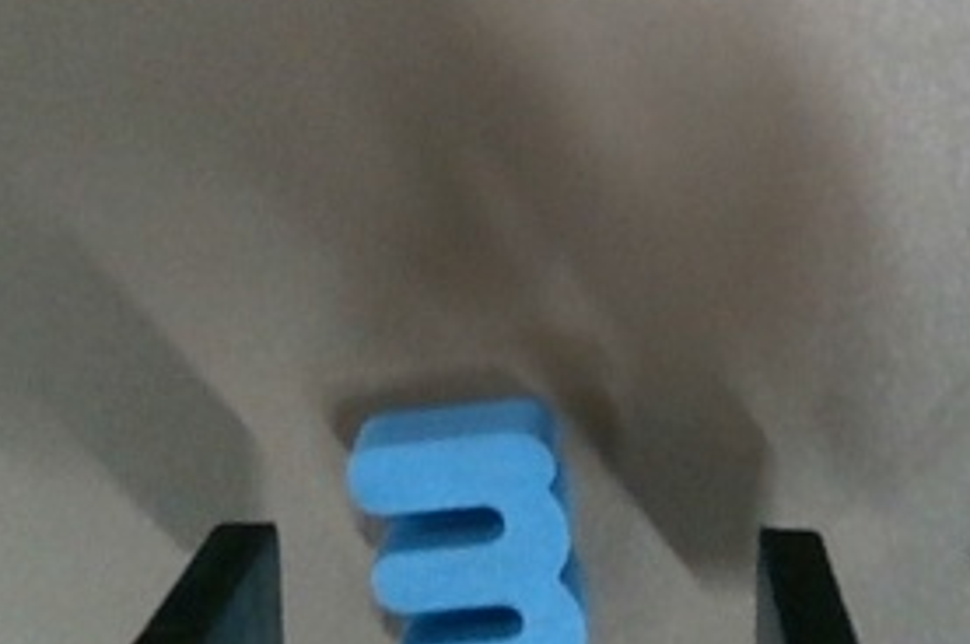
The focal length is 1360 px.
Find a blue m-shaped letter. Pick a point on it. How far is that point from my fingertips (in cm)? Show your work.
Where the fingertips would meet: at (514, 643), depth ≈ 16.4 cm
Blue m-shaped letter: at (467, 554), depth ≈ 15.7 cm
Forward = object depth − fingertip depth = 15.7 − 16.4 = -0.7 cm
Right of the fingertips ≈ -0.5 cm
Down from the fingertips ≈ -1.3 cm
Straight-line distance = √(forward² + right² + down²) = √((-0.7)² + (-0.5)² + (-1.3)²) = 1.6 cm
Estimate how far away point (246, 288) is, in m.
0.154
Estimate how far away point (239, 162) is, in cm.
14.9
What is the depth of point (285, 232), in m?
0.151
